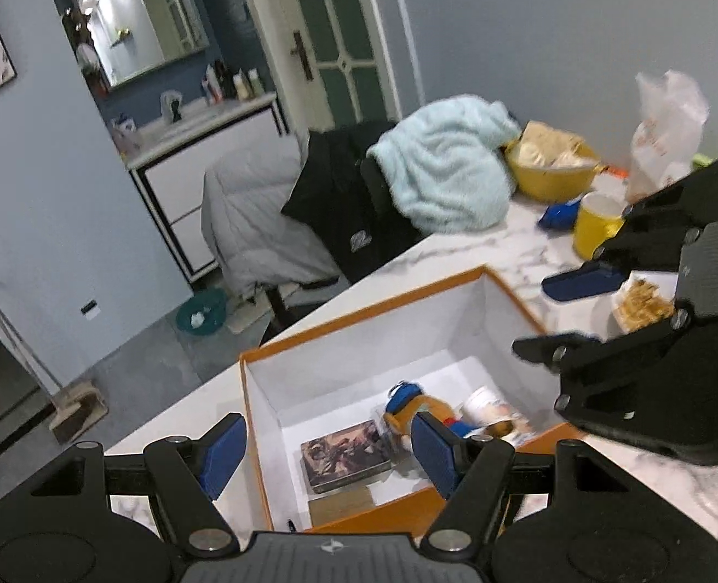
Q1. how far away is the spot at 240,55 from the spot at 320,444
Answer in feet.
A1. Roughly 6.7 feet.

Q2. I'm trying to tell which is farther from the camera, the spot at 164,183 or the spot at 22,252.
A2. The spot at 164,183 is farther.

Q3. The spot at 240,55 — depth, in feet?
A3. It's about 5.9 feet away.

